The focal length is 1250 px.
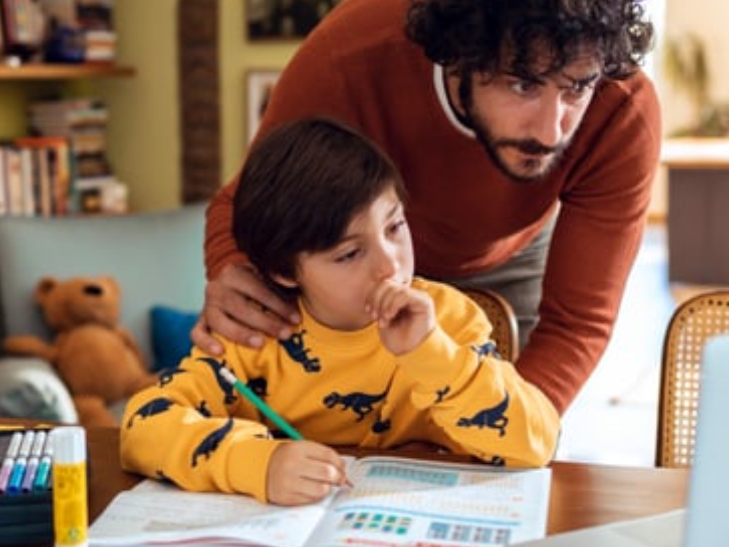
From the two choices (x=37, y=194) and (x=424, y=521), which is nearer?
(x=424, y=521)

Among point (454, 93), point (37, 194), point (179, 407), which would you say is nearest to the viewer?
point (179, 407)

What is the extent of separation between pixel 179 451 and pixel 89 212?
2.79 metres

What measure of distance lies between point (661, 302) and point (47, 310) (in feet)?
12.7

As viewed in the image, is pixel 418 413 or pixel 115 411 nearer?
pixel 418 413

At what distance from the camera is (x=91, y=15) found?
3.88 meters

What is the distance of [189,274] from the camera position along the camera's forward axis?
331 cm

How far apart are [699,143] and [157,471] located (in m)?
6.16

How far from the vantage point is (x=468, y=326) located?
1.45 m

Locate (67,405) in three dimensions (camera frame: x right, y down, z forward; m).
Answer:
(-0.65, 0.29, 2.76)

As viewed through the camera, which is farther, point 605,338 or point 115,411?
point 115,411

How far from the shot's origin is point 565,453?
3484mm

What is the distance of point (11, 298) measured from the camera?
3.08 m

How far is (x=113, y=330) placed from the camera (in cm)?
305

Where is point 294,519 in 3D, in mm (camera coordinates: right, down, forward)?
(-62, 219, 1122)

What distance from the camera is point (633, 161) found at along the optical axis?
170 cm

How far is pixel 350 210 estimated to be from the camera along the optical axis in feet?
4.38

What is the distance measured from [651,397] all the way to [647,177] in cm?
288

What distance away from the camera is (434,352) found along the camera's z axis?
1288mm

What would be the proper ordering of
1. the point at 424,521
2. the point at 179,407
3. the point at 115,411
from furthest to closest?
the point at 115,411, the point at 179,407, the point at 424,521

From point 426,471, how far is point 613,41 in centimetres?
56

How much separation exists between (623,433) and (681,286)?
2.81 m

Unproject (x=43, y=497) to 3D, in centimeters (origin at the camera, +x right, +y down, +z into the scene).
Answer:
(-28, 20, 111)
